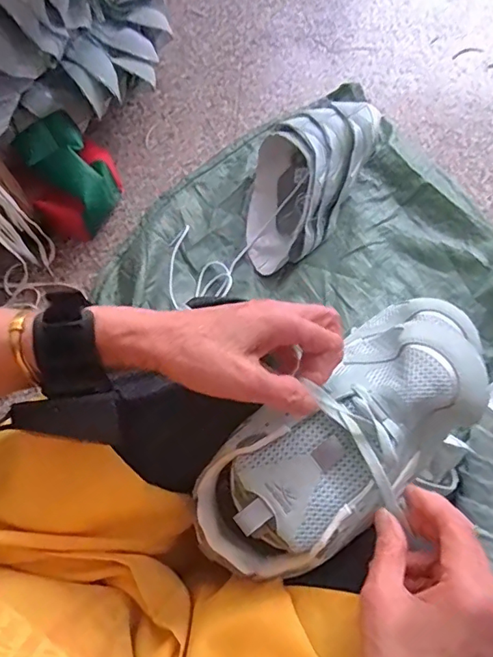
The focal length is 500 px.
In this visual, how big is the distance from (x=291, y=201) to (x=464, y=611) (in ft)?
2.351

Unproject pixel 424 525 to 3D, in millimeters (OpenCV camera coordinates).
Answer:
(122, 136, 344)

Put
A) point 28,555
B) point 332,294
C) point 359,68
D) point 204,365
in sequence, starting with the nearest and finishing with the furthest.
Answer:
point 204,365, point 28,555, point 332,294, point 359,68

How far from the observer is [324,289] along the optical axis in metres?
0.876

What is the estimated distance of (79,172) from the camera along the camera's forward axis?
0.878 m

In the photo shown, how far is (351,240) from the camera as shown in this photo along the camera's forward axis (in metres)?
0.896

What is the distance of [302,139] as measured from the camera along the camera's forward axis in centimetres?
81.8

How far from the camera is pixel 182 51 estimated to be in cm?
105.1

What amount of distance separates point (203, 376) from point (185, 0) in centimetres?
110.1

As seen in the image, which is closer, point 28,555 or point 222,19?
point 28,555

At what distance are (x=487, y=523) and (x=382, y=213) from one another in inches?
21.06

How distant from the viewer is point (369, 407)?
0.363 metres

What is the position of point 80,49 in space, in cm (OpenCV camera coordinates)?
(-28.0, -47.0, 84.2)

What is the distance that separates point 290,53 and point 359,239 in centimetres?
44.3

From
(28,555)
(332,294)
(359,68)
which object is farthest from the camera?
(359,68)

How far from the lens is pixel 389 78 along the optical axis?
991mm

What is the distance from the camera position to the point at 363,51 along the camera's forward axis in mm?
1013

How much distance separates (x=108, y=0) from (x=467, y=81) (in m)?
0.683

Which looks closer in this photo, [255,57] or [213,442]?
[213,442]

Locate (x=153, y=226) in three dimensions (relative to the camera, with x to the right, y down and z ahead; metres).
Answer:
(-0.172, -0.188, 0.919)

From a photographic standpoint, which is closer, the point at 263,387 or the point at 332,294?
the point at 263,387

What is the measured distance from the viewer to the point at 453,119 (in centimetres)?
96.4

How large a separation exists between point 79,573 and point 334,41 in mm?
1058
